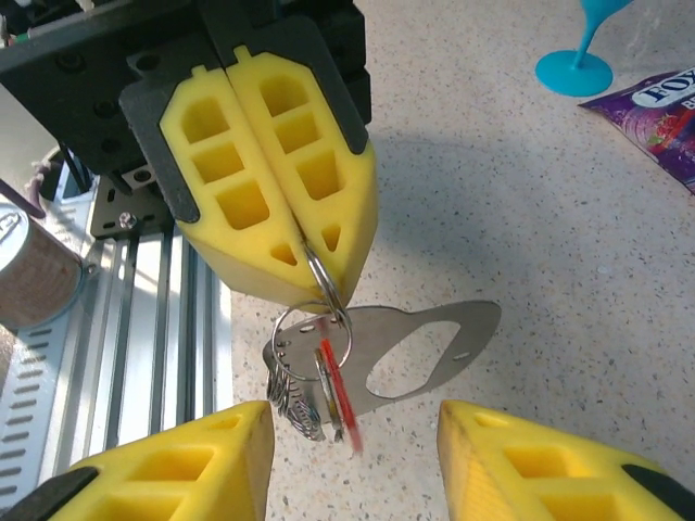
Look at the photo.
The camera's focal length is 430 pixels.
Query: Do you agree or disagree: the gripper isn't to the left of the packet near [653, 111] in the wrist camera image.
Result: Disagree.
Query: Tearing strips off a print of this image starting at its top, which of the can near [39, 270] or the packet near [653, 111] is torn away first?
Result: The packet.
Query: To slide the packet near [653, 111] until it touches the can near [39, 270], which way, right or left, must the packet near [653, 111] be pushed as seen in the image?
Result: Left.
Query: If you cropped rows off the bottom of the photo one at a time, which of the packet near [653, 111] or the can near [39, 270] would disappear first?
Result: The can.
Query: If this photo were flipped left-to-right, on which side would the can near [39, 270] appear, left or right?
Result: Right.
